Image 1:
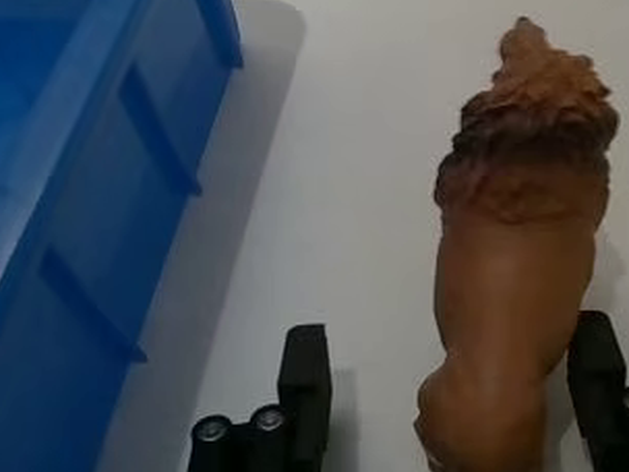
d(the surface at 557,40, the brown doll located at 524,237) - 5 inches.
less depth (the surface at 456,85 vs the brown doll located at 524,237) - The brown doll located at 524,237.
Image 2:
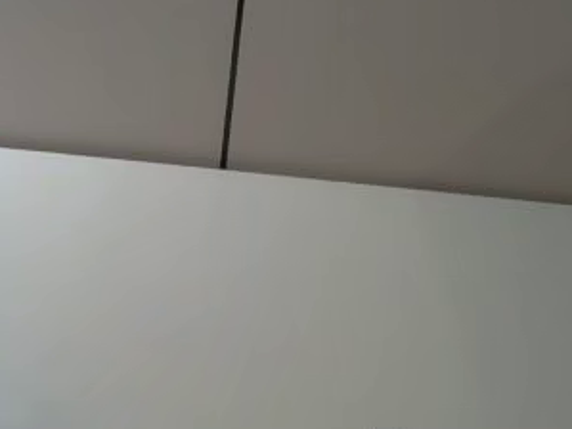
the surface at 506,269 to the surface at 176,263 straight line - 8 inches.
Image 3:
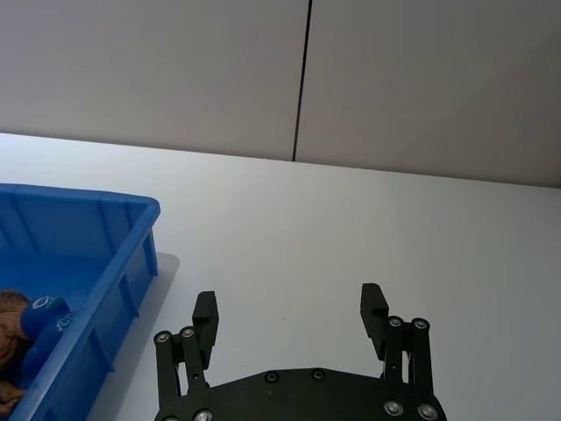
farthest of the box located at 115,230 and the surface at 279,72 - The surface at 279,72.
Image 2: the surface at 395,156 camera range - 21 inches.
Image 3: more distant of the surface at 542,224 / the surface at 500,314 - The surface at 542,224.
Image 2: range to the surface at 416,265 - 18 inches.
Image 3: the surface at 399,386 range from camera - 4 inches.
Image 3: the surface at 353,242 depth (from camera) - 15 inches.
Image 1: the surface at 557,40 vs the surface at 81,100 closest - The surface at 81,100.
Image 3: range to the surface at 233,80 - 19 inches.
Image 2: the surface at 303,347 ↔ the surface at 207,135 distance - 8 inches.
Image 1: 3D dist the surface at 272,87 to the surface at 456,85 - 2 inches.
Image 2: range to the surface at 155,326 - 15 inches.
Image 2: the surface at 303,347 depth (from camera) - 15 inches.
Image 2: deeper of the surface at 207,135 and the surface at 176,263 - The surface at 207,135.
